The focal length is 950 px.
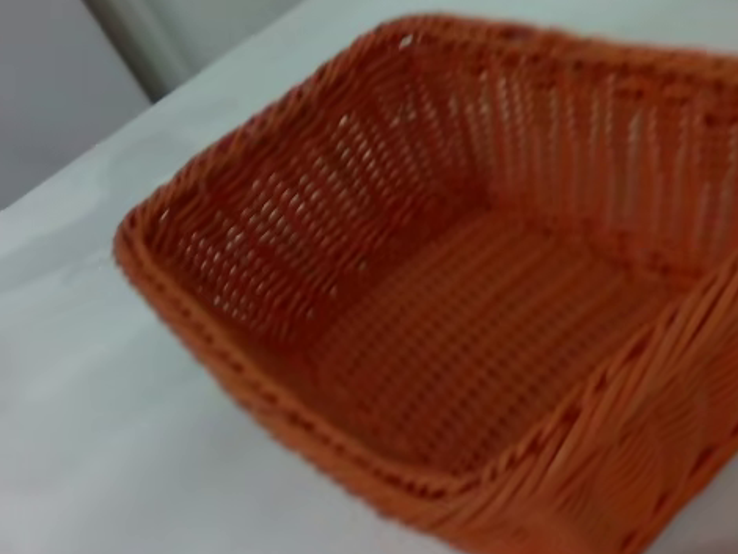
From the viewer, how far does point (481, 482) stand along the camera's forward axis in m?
0.236

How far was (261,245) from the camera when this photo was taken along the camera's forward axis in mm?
474

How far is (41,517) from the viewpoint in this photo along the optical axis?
1.545ft

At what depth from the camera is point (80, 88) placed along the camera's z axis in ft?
5.411

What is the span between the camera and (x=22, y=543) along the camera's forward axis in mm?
462

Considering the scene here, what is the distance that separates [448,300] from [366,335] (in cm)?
4.3

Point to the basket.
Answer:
(533, 295)

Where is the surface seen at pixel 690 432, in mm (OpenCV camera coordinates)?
(95, 46, 277)

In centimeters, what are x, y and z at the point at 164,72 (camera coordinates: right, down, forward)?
(-35.4, -35.3, 169.5)

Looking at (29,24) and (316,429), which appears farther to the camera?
(29,24)

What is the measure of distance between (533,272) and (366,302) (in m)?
0.087

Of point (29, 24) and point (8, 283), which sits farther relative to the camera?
point (29, 24)

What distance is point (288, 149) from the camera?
1.544 ft

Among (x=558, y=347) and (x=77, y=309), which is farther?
(x=77, y=309)

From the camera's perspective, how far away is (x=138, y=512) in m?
0.440

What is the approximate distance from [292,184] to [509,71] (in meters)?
0.120

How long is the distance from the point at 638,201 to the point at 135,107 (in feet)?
4.660

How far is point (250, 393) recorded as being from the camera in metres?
0.324
